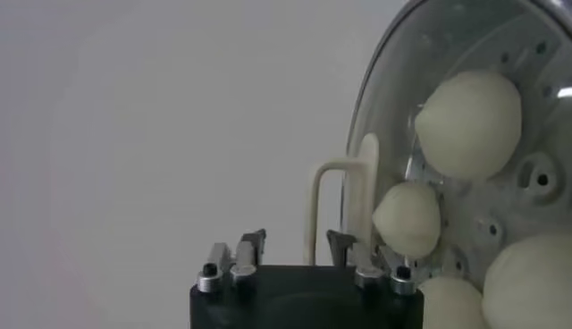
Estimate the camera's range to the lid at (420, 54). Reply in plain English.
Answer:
The lid at (420, 54) appears at a camera distance of 24.1 cm.
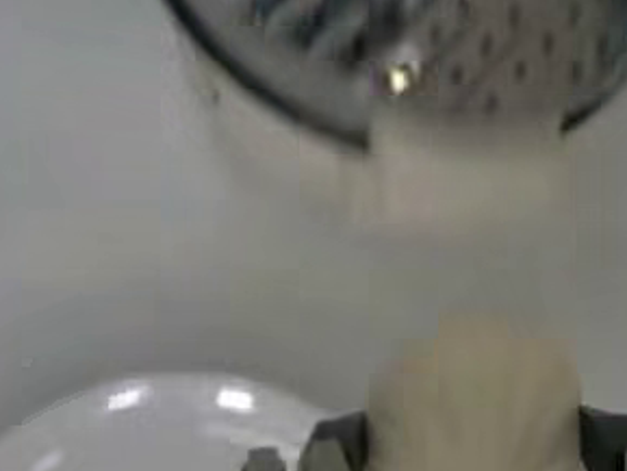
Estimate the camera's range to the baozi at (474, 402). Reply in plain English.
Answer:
The baozi at (474, 402) appears at a camera distance of 21.7 cm.
